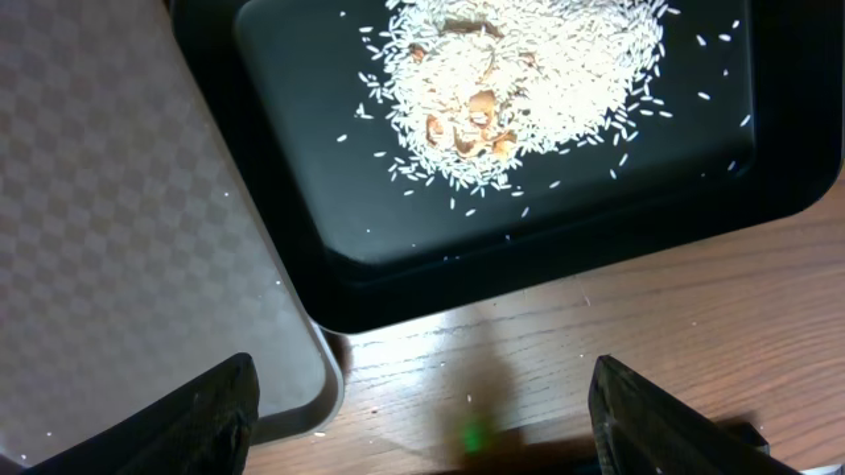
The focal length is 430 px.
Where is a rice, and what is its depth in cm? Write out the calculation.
Pixel: (552, 58)
Opposite edges: (371, 95), (630, 95)
Span in the image = 630 - 371 = 259 px
Physical span: about 13.7 cm
Depth = focal length * physical span / span in the image = 430 * 13.7 / 259 = 22.7 cm
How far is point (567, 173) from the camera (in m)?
0.242
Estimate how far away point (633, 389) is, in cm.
8.2
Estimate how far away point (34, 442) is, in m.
0.323
